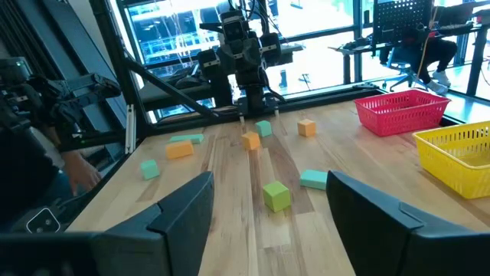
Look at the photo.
Q: Are my finger tips less than 640mm off from the yellow bin at (453, 146)? Reply YES or NO.
A: YES
Q: Do you know how far the fingertips are from the green cube at (276, 192), in millimeters? Roughly is fine.
A: 259
Q: Lateral offset direction of the green block at (314, 177) relative to the TCP: left or right?
A: right
